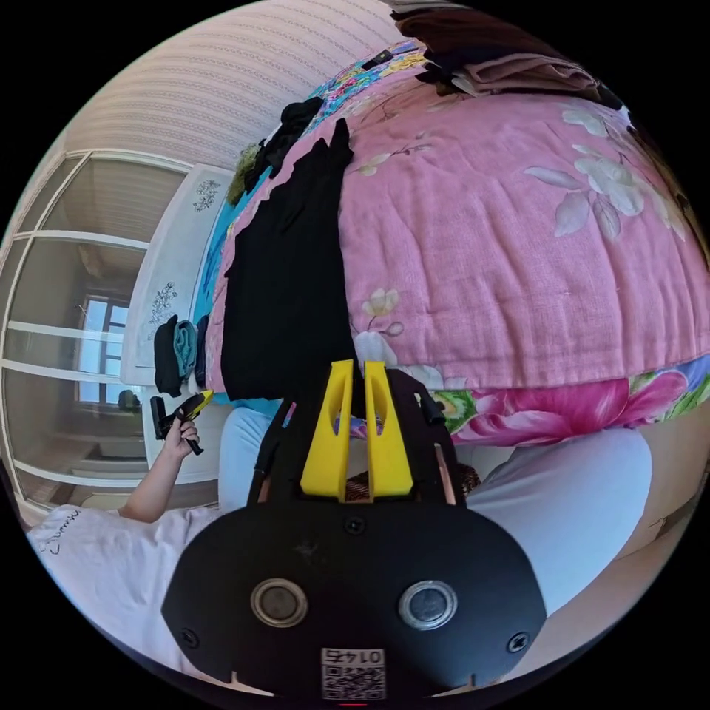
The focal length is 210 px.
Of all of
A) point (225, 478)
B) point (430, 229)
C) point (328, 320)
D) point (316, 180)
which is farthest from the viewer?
point (225, 478)

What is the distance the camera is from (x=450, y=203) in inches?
5.49

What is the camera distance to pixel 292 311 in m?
0.28

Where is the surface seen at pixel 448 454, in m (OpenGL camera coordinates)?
(0.034, -0.033, -0.067)

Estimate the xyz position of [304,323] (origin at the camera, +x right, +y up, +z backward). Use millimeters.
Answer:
(-68, 51, -262)

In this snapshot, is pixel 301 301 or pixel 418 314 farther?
pixel 301 301

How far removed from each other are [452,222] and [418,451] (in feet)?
0.58

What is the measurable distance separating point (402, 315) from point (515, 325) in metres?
0.09

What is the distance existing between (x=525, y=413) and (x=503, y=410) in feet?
0.06

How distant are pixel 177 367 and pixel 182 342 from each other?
4.05 inches

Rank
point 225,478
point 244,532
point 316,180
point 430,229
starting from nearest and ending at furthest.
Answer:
point 244,532 < point 430,229 < point 316,180 < point 225,478

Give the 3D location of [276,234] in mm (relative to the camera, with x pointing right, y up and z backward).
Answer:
(-165, 263, -362)

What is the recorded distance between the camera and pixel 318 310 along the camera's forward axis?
0.25 meters

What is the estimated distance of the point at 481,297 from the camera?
0.13 meters

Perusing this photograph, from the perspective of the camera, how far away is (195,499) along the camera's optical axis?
1.15 meters

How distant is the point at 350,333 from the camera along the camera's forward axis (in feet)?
0.70

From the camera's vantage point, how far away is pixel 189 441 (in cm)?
37.7

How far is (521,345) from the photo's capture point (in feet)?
0.37

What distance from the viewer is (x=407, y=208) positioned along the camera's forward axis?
170 mm

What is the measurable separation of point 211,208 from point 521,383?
1.98 meters

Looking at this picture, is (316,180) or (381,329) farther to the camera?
(316,180)

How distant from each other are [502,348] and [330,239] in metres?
0.23

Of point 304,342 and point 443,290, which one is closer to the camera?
point 443,290
